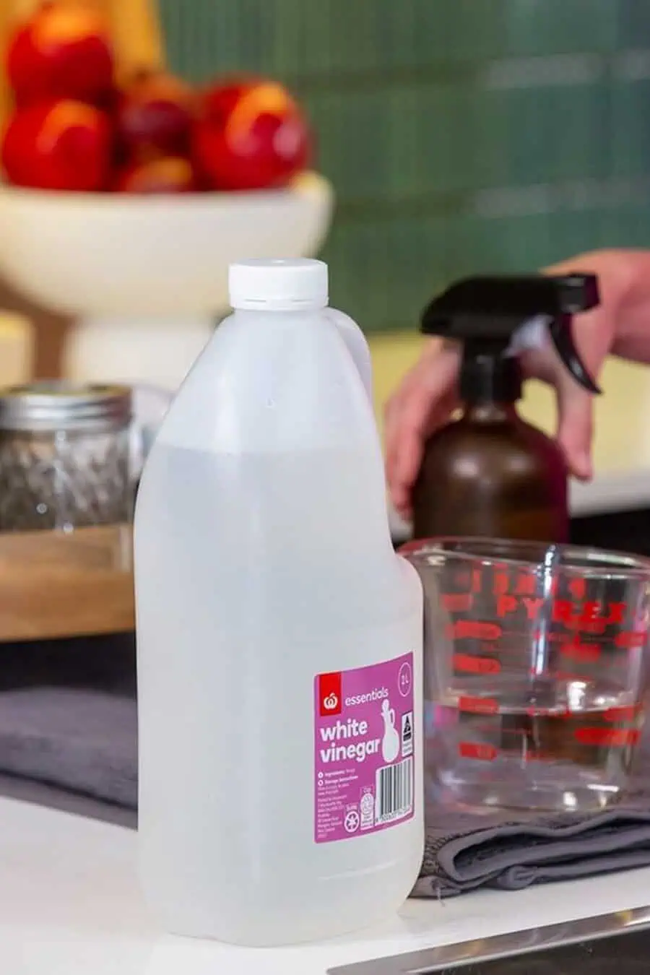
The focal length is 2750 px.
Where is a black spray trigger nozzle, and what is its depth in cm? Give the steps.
Location: (515, 316)
Opposite edges: (423, 314), (594, 306)
Apparent size = √((594 - 423)² + (314 - 306)²) = 171 px
Actual size ≈ 8.1 cm
Depth = focal length × actual size / apparent size = 2750 × 8.1 / 171 = 130.3 cm
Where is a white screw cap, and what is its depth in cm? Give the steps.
Location: (278, 284)
Opposite edges: (228, 284), (328, 284)
Apparent size = 328 - 228 = 100 px
Actual size ≈ 3.7 cm
Depth = focal length × actual size / apparent size = 2750 × 3.7 / 100 = 101.8 cm
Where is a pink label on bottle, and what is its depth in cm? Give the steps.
Location: (362, 749)
Opposite edges: (349, 838), (374, 665)
Apparent size = √((374 - 349)² + (838 - 665)²) = 175 px
Actual size ≈ 6.5 cm
Depth = focal length × actual size / apparent size = 2750 × 6.5 / 175 = 102.1 cm
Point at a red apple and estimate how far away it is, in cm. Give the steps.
Location: (250, 136)
Opposite edges: (193, 136), (309, 134)
Apparent size = √((309 - 193)² + (136 - 134)²) = 116 px
Actual size ≈ 8.7 cm
Depth = focal length × actual size / apparent size = 2750 × 8.7 / 116 = 206.2 cm
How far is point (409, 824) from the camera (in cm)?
103.5
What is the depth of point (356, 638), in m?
1.01
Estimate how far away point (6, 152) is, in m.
2.06
